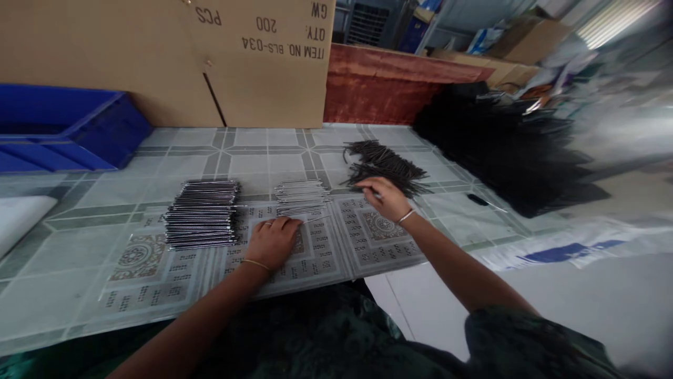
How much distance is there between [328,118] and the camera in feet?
2.271

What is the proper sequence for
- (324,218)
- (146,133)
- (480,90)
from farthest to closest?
1. (480,90)
2. (146,133)
3. (324,218)

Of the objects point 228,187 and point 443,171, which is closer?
point 228,187

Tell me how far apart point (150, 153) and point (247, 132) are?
0.916 feet

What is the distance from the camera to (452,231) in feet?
1.441

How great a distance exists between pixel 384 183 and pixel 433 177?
350 millimetres

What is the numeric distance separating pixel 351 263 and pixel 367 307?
182 mm

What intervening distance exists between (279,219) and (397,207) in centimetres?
23.4

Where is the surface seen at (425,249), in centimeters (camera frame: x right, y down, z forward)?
(17.8, 14.1, 30.8)

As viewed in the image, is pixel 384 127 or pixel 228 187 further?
pixel 384 127

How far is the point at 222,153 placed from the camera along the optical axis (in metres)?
0.498

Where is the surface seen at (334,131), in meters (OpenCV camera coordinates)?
(0.025, -0.327, 0.680)

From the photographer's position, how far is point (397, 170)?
1.789ft

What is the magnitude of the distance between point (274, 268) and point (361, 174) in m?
0.390

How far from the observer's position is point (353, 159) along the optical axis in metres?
0.573

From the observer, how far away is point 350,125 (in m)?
0.725

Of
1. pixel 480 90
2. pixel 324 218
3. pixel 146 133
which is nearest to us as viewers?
pixel 324 218

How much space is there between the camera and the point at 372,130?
729 millimetres

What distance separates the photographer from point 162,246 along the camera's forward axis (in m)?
0.312

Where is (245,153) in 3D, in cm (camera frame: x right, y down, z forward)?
(-25.9, -16.0, 51.6)

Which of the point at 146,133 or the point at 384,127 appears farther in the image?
the point at 384,127

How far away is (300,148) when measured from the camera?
1.892ft

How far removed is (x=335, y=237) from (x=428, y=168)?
48.5 cm
